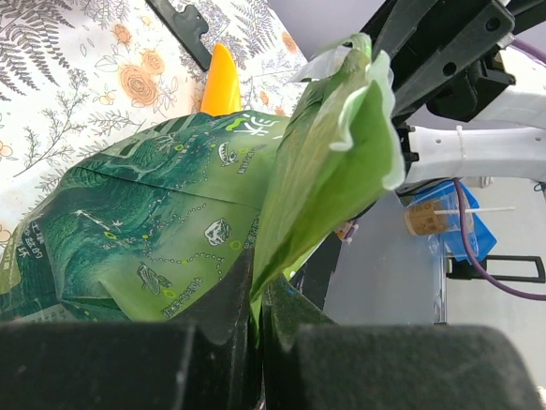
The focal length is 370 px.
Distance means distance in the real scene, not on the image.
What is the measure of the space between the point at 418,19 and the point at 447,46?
0.082 ft

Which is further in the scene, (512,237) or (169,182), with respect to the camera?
(512,237)

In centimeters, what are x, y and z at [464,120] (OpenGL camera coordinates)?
(19.8, 8.7, -38.6)

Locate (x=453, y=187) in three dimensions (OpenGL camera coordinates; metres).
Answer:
(0.389, 0.038, -0.801)

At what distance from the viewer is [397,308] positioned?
69.1cm

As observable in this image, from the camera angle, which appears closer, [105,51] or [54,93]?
[54,93]

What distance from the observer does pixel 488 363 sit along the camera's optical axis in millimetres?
31

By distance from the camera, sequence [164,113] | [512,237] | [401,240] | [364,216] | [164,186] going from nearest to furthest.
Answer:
[164,186]
[164,113]
[364,216]
[401,240]
[512,237]

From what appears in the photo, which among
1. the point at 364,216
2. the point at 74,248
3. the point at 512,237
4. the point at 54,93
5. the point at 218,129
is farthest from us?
the point at 512,237

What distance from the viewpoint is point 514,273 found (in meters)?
2.052

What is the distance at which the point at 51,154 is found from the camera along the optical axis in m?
0.285

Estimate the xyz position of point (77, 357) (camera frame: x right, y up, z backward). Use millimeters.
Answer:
(-17, -13, -30)

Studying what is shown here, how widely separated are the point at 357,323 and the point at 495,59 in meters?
0.391

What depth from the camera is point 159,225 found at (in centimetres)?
18.0

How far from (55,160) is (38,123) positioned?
3.2cm

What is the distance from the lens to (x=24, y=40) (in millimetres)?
295

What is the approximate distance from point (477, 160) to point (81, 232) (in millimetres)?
470

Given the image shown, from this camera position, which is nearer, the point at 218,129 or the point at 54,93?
the point at 218,129

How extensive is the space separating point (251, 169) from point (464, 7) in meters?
0.167

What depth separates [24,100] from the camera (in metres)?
0.282

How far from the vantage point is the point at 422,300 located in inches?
31.42

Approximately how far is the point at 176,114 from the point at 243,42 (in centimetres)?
20.9

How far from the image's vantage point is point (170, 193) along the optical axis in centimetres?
19.1
